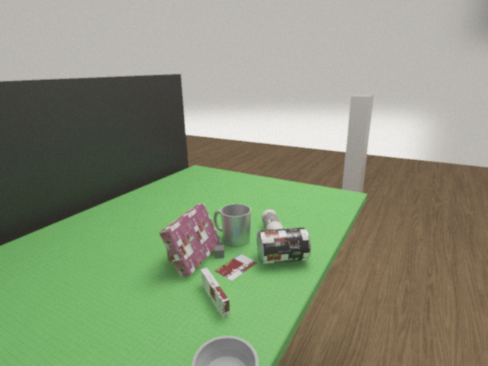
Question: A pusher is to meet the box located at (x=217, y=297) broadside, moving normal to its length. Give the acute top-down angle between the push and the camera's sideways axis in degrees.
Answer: 27

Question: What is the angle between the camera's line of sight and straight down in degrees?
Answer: 70

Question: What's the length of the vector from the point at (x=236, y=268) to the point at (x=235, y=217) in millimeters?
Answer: 118

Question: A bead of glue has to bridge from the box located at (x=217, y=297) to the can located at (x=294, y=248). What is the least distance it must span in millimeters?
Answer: 118

